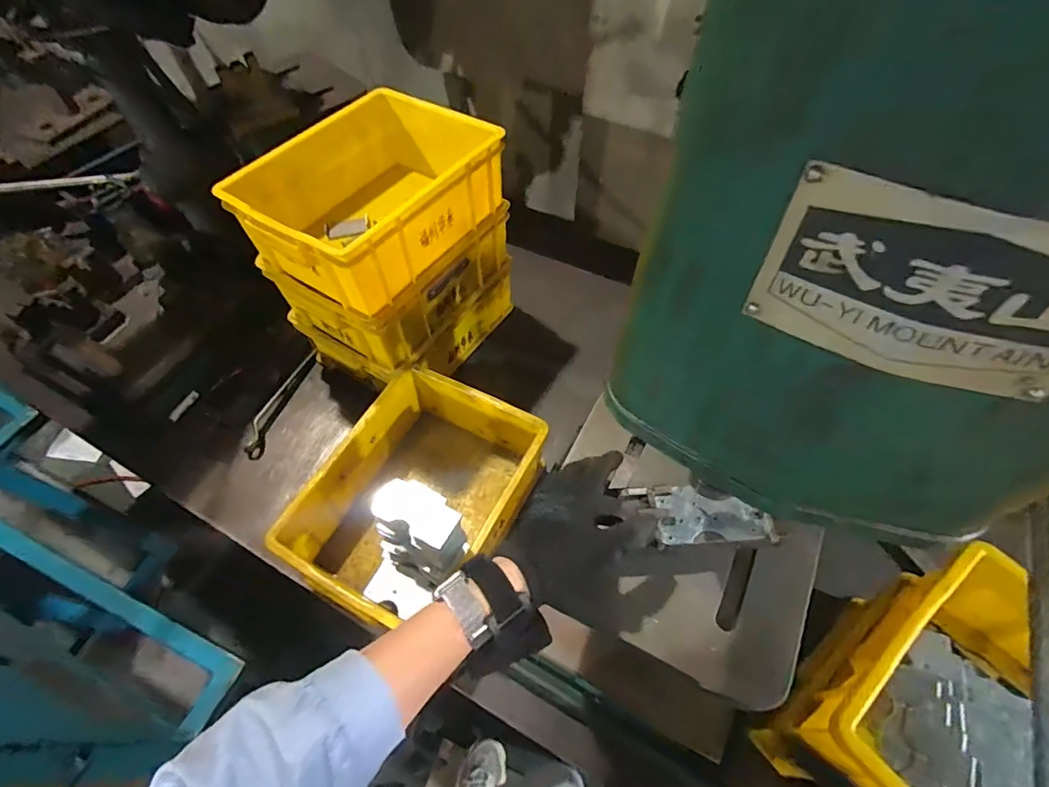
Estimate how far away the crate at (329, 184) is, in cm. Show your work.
Edges: (259, 268), (490, 124)
True span ≈ 41.1 cm
Apparent span = √((490 − 259)² + (268 − 124)²) = 272 px
Focal length ≈ 500 px
Distance from the camera = focal length × true span ÷ apparent span = 500 × 41.1 ÷ 272 = 75.6 cm
